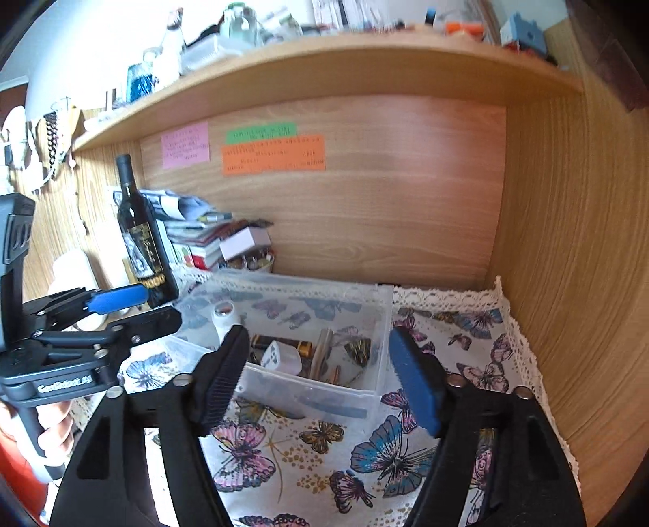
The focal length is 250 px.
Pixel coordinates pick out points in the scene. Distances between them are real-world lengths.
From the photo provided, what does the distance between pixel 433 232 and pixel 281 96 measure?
0.337 m

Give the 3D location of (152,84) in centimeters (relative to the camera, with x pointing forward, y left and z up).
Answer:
(21.1, 22.4, 24.8)

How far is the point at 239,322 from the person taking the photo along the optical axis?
1.070 ft

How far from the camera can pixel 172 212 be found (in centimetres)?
38.2

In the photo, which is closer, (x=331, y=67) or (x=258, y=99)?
(x=331, y=67)

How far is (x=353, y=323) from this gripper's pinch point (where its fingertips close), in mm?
231

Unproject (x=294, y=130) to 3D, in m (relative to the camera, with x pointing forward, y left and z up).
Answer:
(0.380, 0.041, 0.235)

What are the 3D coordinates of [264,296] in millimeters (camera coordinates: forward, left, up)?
(417, 92, -49)

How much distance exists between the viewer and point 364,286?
0.398m

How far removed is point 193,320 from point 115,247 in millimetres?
259

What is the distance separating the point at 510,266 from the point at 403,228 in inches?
7.74

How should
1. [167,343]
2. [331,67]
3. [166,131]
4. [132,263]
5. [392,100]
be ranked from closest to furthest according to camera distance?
[331,67], [167,343], [392,100], [132,263], [166,131]

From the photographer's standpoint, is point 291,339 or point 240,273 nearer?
point 291,339

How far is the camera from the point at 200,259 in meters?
0.419

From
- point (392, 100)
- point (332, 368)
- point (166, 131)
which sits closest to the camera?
point (332, 368)

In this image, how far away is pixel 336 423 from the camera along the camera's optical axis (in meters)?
0.213

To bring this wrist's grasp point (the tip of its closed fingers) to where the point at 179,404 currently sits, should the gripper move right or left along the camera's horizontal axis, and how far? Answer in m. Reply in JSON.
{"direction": "left", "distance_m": 0.043}

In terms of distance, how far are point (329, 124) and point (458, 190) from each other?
23.9cm

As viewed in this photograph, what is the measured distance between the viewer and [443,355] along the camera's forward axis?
0.894 feet

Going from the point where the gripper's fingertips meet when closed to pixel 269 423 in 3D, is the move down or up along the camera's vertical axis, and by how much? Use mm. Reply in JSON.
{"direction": "down", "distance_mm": 120}

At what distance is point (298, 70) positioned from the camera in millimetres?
198

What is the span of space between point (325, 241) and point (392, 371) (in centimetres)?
27.1

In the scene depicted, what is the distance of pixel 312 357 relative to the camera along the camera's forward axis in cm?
28.5

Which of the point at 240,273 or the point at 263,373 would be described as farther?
the point at 240,273

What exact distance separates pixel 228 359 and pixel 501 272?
1.372 ft

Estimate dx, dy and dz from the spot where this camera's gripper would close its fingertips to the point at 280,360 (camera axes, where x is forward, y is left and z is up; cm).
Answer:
(10.9, 3.9, -5.6)

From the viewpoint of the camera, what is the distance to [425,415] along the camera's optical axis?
69 millimetres
